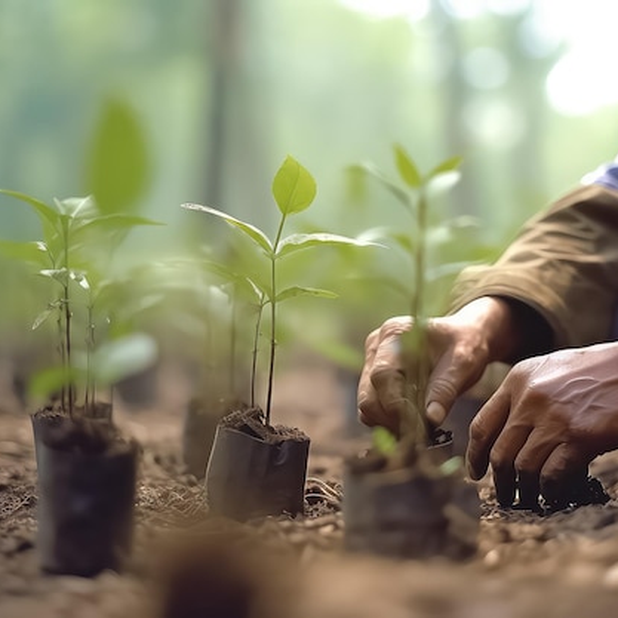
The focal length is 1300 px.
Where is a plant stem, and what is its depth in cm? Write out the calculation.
Pixel: (418, 331)
Endpoints: (418, 443), (421, 188)
Apparent size = sqrt((421 - 418)^2 + (443 - 188)^2) = 255 px
True size: about 21.7 cm
Depth = focal length * true size / apparent size = 1300 * 21.7 / 255 = 110.6 cm
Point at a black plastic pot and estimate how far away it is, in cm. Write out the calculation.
Pixel: (83, 495)
Endpoints: (80, 420), (86, 575)
Apparent size = sqrt((86 - 80)^2 + (575 - 420)^2) = 155 px
True size: about 12.1 cm
Depth = focal length * true size / apparent size = 1300 * 12.1 / 155 = 101.5 cm
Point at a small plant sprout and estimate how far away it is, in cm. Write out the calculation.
Pixel: (423, 273)
Endpoints: (405, 151), (417, 445)
Apparent size = sqrt((417 - 405)^2 + (445 - 151)^2) = 294 px
True size: about 24.0 cm
Depth = focal length * true size / apparent size = 1300 * 24.0 / 294 = 106.1 cm
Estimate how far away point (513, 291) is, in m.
1.453
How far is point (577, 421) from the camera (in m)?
1.174
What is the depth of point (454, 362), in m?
1.306
